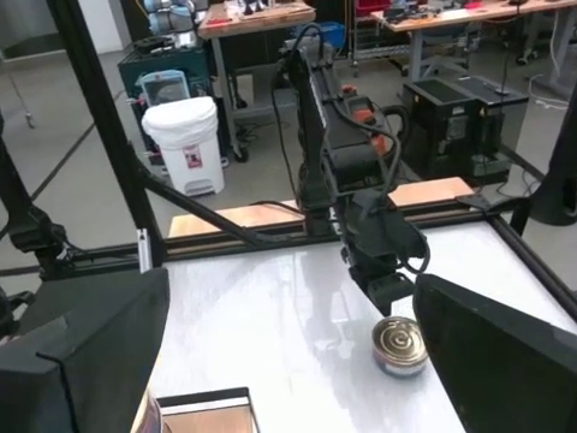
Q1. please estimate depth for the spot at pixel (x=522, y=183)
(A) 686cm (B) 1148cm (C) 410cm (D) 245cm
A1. D

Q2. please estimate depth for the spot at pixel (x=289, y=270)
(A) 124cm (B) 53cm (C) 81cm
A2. C

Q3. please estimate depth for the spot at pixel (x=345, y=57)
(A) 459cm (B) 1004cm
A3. A

